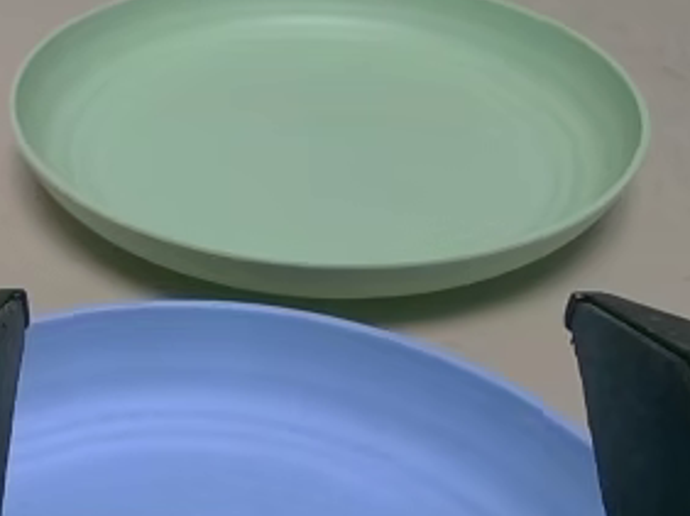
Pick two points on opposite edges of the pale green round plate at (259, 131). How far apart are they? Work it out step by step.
Actual span ≈ 18.3 cm
Edges: (14, 121), (642, 149)
Span in pixels = √((642 − 14)² + (149 − 121)²) = 629 px
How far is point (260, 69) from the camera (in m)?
0.350
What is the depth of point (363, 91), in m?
0.337
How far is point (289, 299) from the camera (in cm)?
24.8
